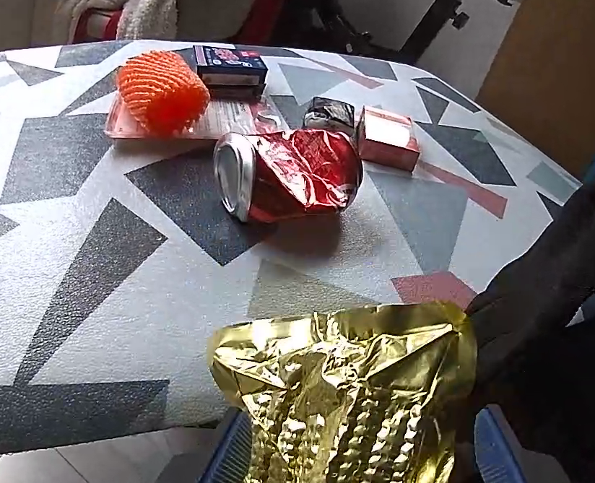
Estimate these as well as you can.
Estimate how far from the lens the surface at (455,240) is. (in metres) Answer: 0.354 meters.
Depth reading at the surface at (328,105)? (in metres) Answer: 0.462 meters.
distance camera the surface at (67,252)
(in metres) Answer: 0.258 meters.
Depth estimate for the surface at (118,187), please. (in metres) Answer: 0.318 meters.
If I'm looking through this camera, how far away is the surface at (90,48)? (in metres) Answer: 0.549 meters.
